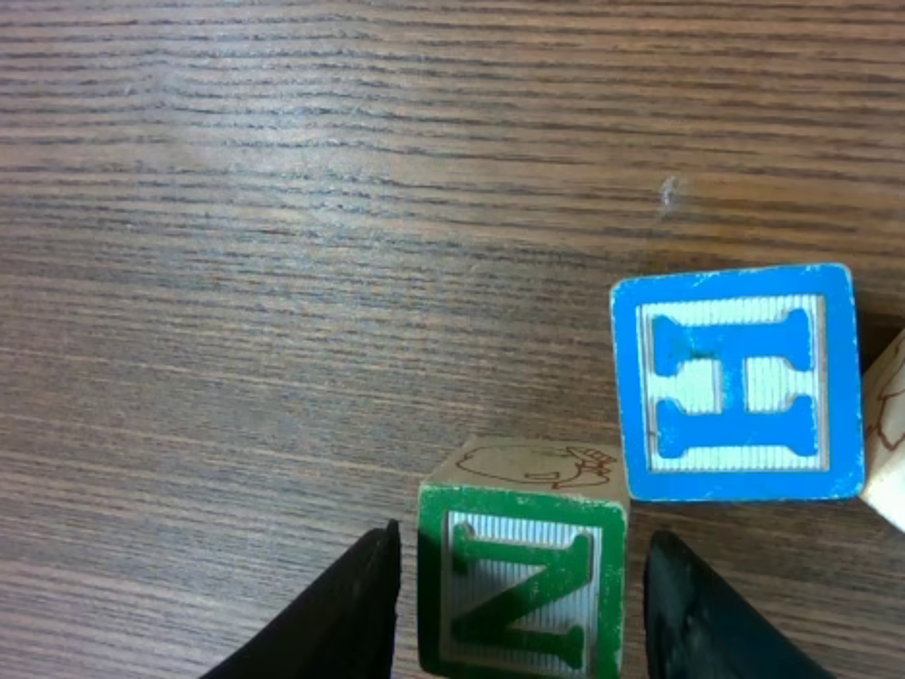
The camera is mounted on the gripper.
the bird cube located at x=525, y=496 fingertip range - 15 mm
